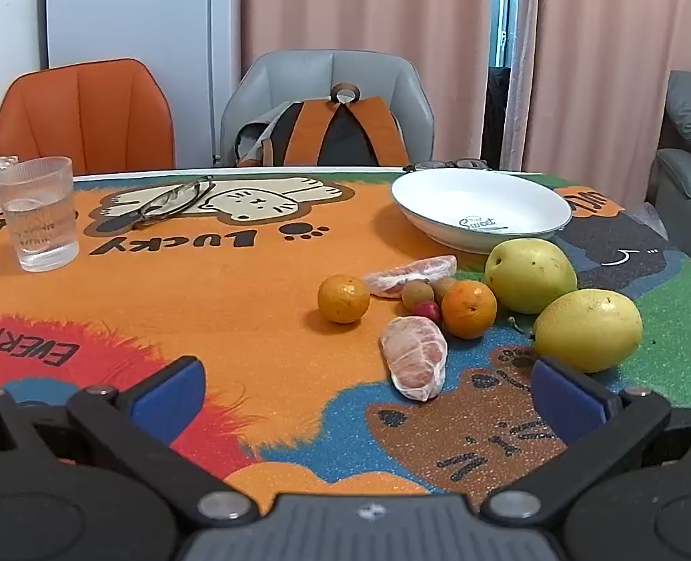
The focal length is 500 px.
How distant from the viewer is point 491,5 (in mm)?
1521

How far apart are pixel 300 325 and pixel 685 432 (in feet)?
0.996

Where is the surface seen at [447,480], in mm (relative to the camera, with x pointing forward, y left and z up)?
(243, -52, -106)

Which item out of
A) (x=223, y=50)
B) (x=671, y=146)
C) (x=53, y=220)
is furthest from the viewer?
(x=671, y=146)

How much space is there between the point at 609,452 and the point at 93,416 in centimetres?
9.0

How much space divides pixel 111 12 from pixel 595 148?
5.870 ft

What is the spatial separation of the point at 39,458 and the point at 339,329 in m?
0.296

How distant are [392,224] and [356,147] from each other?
1.433 ft

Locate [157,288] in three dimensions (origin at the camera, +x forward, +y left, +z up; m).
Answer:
(0.392, 0.156, -0.008)

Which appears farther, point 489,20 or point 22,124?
point 489,20

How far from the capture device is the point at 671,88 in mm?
1742

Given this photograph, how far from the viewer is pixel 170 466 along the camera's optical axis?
71 mm

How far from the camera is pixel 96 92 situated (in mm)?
1016

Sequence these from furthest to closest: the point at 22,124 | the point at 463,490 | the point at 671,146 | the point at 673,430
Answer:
the point at 671,146, the point at 22,124, the point at 463,490, the point at 673,430

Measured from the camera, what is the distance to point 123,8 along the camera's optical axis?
1.032 m

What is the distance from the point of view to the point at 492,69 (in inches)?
67.63

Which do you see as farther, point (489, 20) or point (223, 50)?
point (489, 20)

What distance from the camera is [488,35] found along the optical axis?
155.2 centimetres

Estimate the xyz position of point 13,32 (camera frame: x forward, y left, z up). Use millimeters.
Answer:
(887, 812, 569)

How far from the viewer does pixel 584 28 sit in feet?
5.091

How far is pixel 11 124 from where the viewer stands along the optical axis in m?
0.890

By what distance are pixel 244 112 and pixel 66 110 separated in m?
0.455
